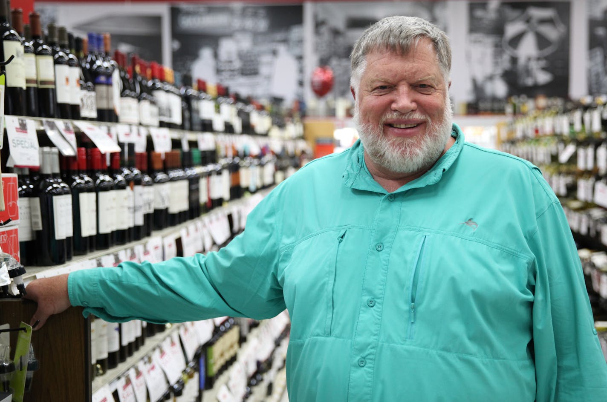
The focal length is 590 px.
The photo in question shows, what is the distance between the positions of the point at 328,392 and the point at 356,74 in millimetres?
907

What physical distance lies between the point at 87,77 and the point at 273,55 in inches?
373

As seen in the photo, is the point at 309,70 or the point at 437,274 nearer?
the point at 437,274

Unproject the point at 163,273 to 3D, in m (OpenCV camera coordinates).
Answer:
(-0.43, 0.22, 1.80)

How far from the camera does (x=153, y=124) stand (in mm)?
2680

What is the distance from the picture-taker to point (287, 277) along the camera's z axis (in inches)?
66.9

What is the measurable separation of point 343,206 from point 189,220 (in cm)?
156

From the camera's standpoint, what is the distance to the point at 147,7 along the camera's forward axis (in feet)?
36.7

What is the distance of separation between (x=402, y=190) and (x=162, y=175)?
55.6 inches

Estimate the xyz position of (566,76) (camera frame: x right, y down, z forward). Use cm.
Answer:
(486, -230, 1088)

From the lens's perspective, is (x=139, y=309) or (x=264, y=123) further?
(x=264, y=123)

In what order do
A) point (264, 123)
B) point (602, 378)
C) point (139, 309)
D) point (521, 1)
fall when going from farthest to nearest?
point (521, 1)
point (264, 123)
point (139, 309)
point (602, 378)

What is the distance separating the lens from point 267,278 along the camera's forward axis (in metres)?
1.84

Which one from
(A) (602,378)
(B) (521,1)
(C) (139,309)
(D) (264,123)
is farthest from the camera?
(B) (521,1)

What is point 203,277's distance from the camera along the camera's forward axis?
6.04 feet

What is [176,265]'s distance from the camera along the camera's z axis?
6.01 ft

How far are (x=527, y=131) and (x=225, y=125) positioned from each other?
15.7ft

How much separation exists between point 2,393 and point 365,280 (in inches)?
34.9

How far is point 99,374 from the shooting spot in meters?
2.11

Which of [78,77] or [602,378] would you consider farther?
[78,77]

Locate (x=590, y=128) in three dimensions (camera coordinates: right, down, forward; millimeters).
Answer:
(2141, -540, 4395)

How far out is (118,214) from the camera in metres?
2.21

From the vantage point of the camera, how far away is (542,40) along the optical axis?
428 inches
